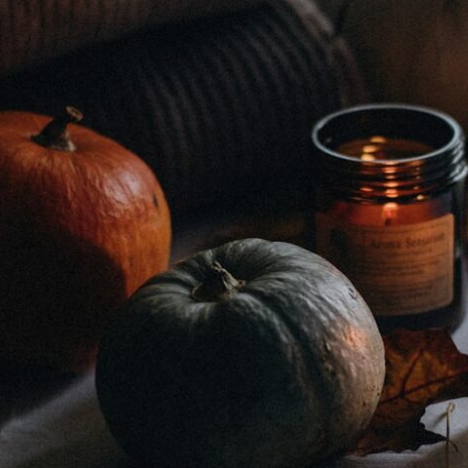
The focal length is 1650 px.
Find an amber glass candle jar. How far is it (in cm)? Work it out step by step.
Location: (395, 210)
Edges: (371, 105), (421, 328)
Size in pixels = sqrt((421 - 371)**2 + (328 - 105)**2) = 229 px
Actual size ~ 10.7 cm
Distance = focal length * actual size / size in pixels = 1650 * 10.7 / 229 = 77.1 cm
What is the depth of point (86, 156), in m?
0.756
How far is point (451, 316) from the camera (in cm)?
79.8
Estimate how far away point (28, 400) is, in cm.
75.0
